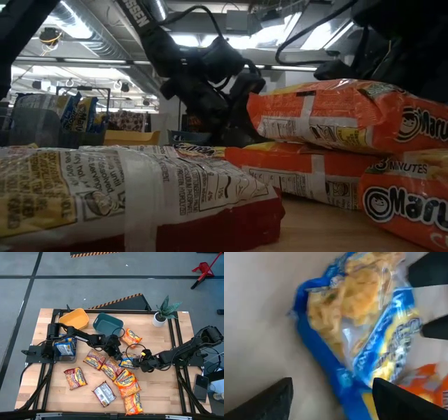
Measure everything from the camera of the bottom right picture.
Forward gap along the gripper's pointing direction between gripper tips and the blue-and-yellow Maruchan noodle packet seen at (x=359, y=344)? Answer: Roughly 0.007 m.
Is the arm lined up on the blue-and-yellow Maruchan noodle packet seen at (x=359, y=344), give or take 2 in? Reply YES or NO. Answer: YES
